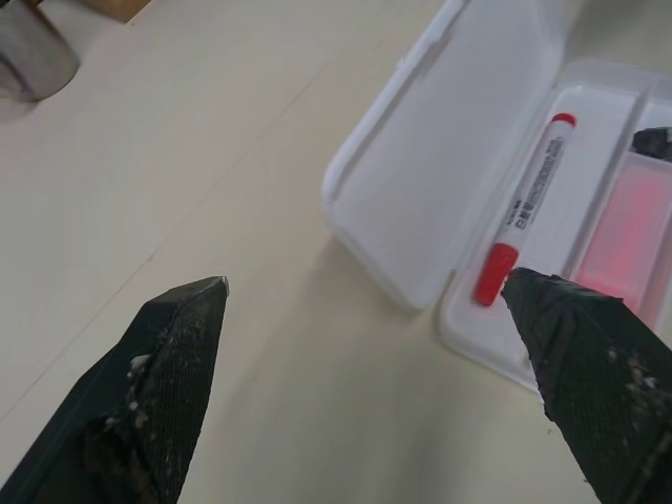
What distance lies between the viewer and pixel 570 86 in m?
0.256

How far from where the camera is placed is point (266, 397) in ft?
0.696

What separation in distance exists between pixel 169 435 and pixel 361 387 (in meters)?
0.147

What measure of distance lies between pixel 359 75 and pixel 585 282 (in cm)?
21.1

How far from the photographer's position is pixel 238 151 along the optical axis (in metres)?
0.296

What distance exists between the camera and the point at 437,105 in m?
0.188

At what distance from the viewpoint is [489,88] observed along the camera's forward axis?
21.4 cm

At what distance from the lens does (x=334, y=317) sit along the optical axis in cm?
22.4

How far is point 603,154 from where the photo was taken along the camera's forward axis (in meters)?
0.233

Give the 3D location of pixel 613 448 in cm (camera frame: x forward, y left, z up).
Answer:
(6.5, -4.4, -3.1)

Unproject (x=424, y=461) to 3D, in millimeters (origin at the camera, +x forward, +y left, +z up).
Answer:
(184, -40, -93)

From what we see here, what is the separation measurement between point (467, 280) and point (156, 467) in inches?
6.98

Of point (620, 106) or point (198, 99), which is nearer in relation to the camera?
point (620, 106)

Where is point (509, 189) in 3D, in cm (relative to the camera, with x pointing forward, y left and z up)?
(22.6, -9.5, 3.5)

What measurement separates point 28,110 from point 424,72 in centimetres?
37.8

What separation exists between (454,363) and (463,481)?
5.1 cm

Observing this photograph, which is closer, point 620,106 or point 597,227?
point 597,227

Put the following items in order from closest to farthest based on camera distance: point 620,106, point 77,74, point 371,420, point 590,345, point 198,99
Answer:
point 590,345 < point 371,420 < point 620,106 < point 198,99 < point 77,74

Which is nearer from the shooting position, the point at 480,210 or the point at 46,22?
the point at 480,210

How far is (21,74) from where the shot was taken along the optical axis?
1.177 ft

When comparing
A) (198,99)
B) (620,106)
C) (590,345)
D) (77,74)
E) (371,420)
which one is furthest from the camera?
(77,74)

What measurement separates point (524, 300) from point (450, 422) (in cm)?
11.7

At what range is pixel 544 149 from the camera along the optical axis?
0.752 ft
